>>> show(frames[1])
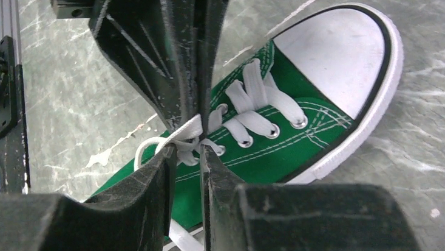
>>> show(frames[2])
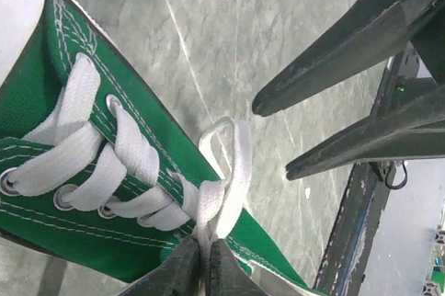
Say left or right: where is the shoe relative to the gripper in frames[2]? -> left
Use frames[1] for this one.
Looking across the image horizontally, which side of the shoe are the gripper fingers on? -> left
